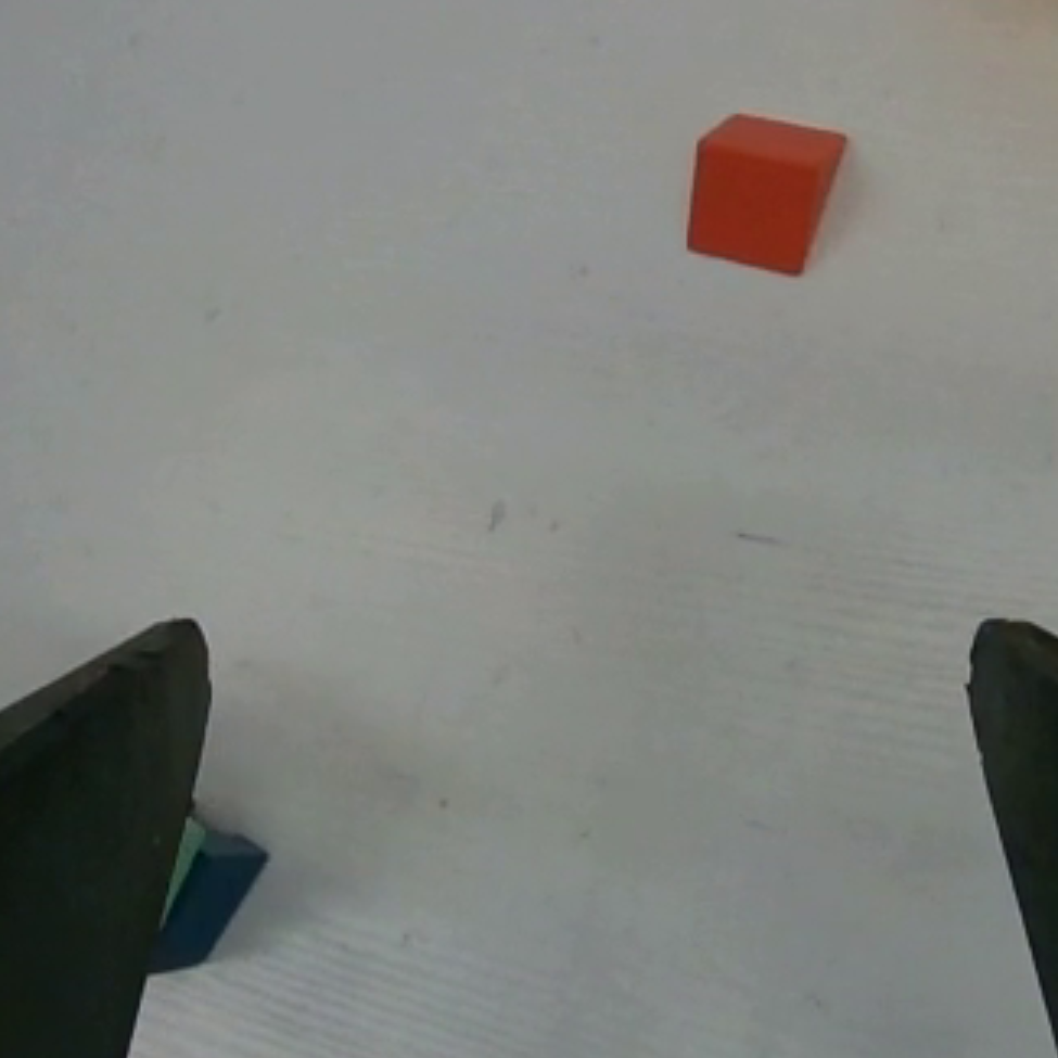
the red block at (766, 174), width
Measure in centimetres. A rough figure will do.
roughly 3 cm
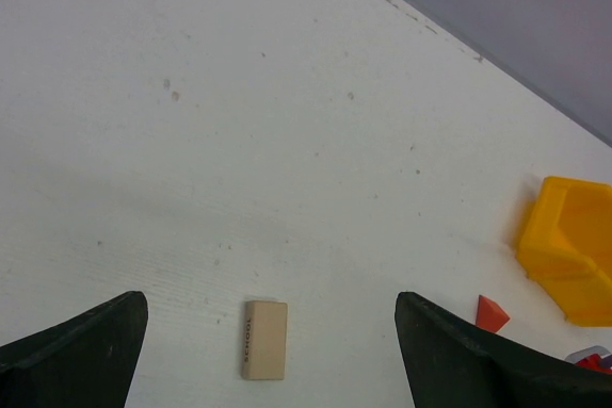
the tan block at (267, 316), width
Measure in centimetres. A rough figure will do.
roughly 3 cm
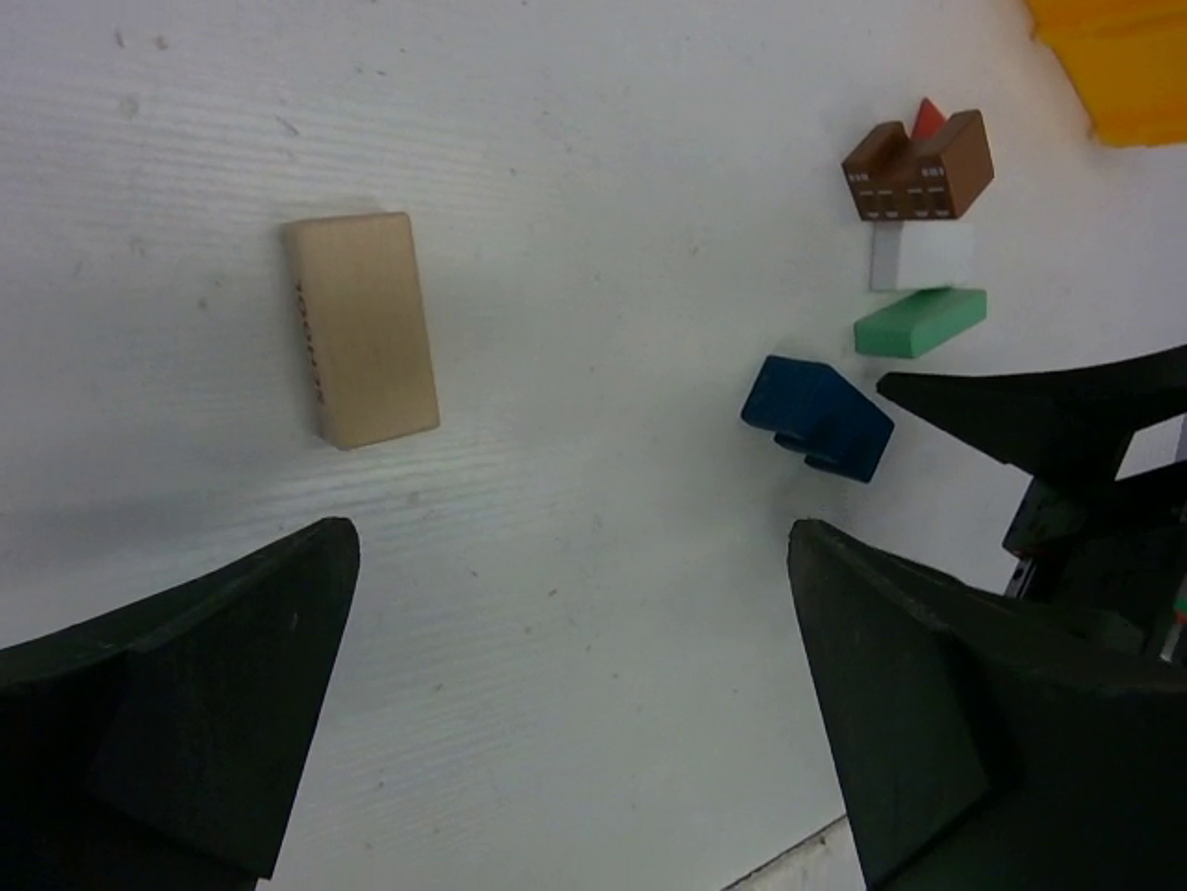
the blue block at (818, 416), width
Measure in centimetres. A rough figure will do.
roughly 3 cm
